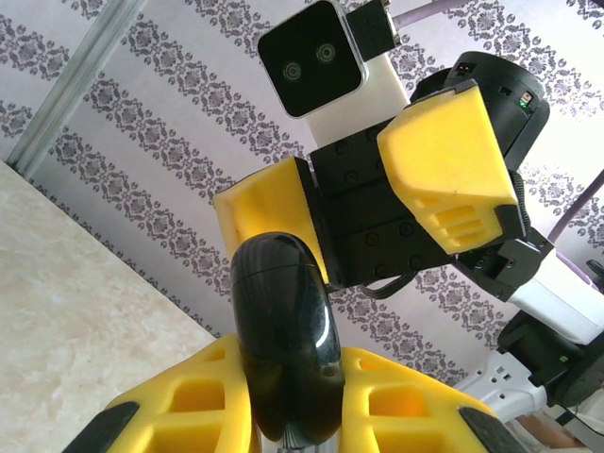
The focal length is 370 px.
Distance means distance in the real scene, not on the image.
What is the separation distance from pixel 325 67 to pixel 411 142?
9.5cm

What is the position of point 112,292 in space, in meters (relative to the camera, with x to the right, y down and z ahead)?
(-0.295, 0.101, 0.595)

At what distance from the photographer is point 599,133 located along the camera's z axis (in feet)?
2.148

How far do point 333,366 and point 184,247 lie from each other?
2.361ft

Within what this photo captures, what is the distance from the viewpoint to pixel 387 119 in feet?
0.589

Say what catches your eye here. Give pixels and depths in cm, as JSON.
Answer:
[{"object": "black case", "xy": [278, 302], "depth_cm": 7.2}]

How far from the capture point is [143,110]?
72.5 cm

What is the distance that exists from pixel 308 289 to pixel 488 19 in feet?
2.505

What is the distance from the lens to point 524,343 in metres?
0.427

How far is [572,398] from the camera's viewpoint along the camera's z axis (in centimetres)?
39.0

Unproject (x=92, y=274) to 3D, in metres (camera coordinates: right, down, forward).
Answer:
(-0.328, 0.072, 0.597)

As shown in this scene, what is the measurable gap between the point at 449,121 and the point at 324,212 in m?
0.088

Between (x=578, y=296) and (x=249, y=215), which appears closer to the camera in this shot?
(x=249, y=215)

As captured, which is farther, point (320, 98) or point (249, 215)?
point (320, 98)

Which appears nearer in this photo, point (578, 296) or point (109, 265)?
point (578, 296)

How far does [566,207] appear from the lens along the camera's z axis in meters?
0.676

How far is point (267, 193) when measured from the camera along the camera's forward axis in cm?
13.5

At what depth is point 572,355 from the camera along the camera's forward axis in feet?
1.295
